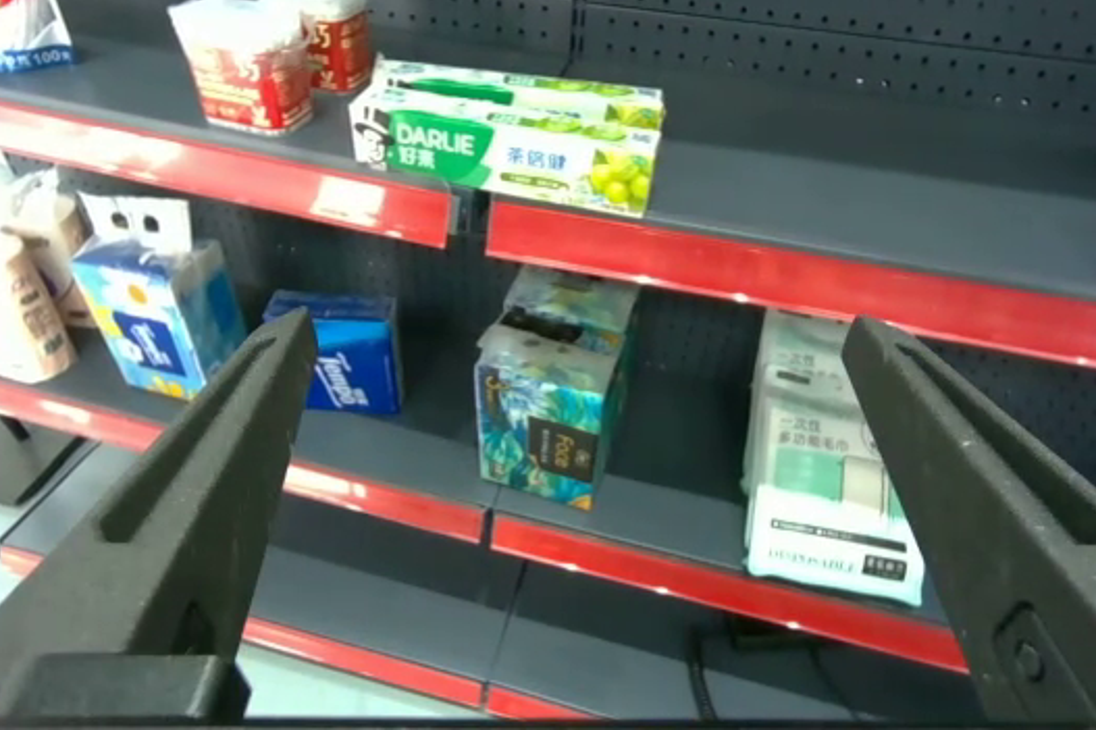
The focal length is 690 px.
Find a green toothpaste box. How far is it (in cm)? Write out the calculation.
Pixel: (597, 102)
Opposite edges: (374, 78), (661, 109)
Size in pixels = sqrt((661 - 374)**2 + (109 - 78)**2) = 289 px
Real size ~ 21.9 cm
Depth = focal length * real size / size in pixels = 690 * 21.9 / 289 = 52.3 cm
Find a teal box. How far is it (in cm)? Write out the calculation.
Pixel: (163, 302)
Opposite edges: (103, 334), (234, 294)
Size in pixels = sqrt((234 - 103)**2 + (334 - 294)**2) = 137 px
Real size ~ 16.0 cm
Depth = focal length * real size / size in pixels = 690 * 16.0 / 137 = 80.6 cm
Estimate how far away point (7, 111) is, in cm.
57.5
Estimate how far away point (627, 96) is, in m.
0.513
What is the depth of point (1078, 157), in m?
0.581
